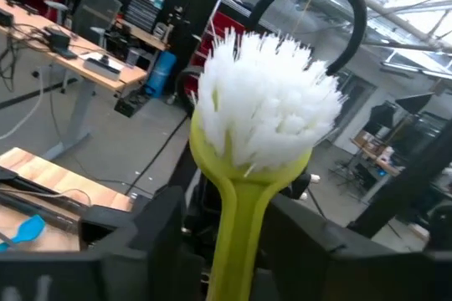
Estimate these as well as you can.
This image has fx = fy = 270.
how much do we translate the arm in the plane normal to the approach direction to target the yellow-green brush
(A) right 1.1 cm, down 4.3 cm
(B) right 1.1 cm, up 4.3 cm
B
